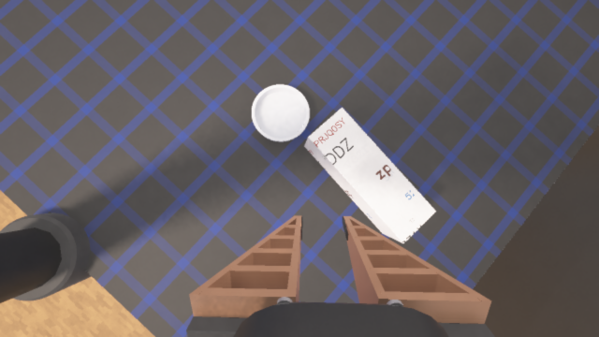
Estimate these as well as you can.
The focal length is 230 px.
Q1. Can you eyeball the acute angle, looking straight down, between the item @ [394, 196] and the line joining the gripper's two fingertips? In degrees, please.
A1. 48

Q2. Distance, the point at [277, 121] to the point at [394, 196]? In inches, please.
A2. 6

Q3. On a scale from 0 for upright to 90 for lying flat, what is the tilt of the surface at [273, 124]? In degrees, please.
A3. 90

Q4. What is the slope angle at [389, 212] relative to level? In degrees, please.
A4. 0

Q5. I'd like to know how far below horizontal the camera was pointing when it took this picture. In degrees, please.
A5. 84

